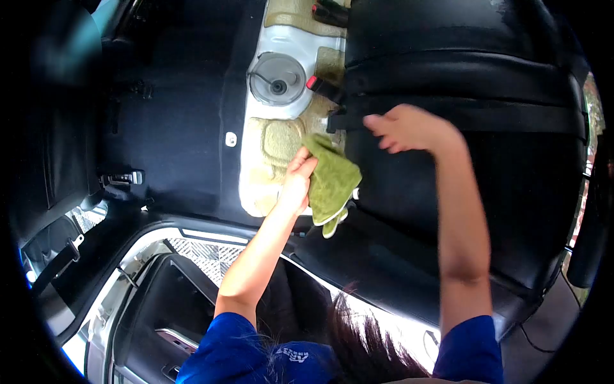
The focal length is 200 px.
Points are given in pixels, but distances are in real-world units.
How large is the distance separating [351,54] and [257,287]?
62.9cm

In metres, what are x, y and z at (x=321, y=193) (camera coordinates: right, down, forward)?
(0.016, 0.026, 0.356)

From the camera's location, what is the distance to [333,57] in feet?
1.957

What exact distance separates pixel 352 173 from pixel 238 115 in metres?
0.422

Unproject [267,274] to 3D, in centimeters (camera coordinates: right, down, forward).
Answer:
(-8.5, 17.9, 33.5)

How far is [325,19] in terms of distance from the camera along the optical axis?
0.557 meters

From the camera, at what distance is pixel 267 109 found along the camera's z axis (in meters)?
0.590

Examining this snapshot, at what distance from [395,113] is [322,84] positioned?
1.506 ft

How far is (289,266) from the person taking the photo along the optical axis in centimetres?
73.7

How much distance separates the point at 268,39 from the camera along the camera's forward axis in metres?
0.521

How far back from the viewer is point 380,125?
0.269 metres

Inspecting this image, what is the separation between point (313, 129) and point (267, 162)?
22.2 centimetres

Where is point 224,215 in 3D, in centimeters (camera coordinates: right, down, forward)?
(-36.1, 14.7, 74.1)

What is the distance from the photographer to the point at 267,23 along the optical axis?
0.500 metres

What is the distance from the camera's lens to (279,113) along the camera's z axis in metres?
0.617

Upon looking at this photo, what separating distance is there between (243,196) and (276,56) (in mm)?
497

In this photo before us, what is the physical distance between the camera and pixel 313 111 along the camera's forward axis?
698 millimetres

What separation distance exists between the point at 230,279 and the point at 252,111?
0.488 metres
